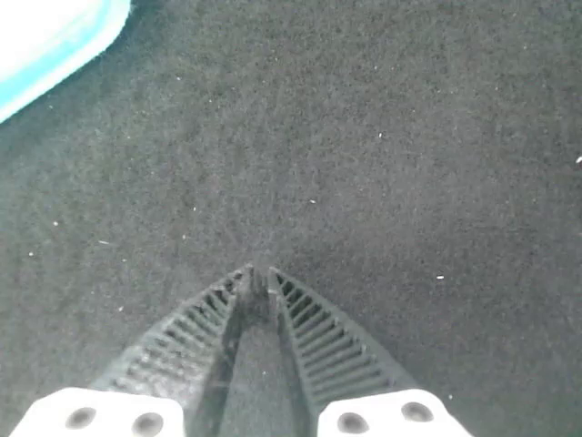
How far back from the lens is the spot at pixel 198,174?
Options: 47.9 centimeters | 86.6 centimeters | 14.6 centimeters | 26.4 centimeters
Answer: 14.6 centimeters
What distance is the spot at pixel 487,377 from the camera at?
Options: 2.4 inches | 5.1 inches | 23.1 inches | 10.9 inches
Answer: 5.1 inches
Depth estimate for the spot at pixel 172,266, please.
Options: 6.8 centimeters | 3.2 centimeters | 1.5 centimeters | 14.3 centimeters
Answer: 14.3 centimeters
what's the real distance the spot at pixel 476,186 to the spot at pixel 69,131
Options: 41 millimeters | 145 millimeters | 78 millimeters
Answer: 145 millimeters
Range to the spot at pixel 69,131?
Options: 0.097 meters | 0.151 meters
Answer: 0.151 meters
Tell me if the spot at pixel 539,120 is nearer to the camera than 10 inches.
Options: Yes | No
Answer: Yes
